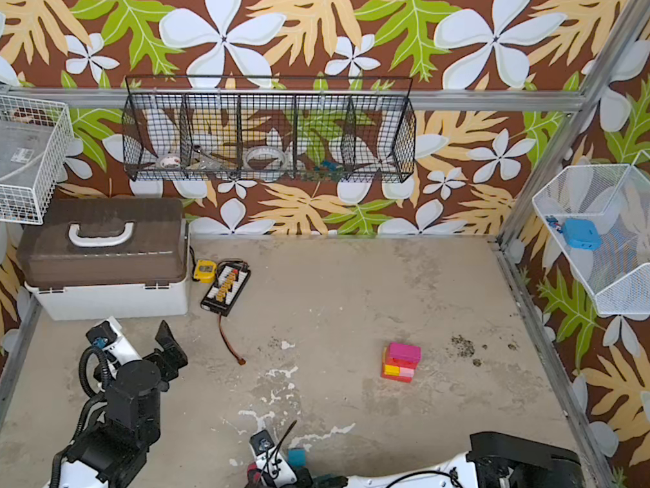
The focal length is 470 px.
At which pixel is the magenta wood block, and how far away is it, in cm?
(407, 364), 94.0 cm
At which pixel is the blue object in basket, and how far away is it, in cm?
(583, 233), 87.4 cm
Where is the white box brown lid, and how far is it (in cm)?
(142, 252), 89.0 cm
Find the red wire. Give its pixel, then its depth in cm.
(241, 360), 100.1 cm
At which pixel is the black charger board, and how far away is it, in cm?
(233, 274), 112.8 cm
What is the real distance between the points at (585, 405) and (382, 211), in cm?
61.1
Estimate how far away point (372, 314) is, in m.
1.086
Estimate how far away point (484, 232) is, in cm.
126.9
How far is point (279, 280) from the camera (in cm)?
114.4
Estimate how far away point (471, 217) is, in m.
1.225
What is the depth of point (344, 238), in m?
1.250
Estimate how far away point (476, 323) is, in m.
1.076
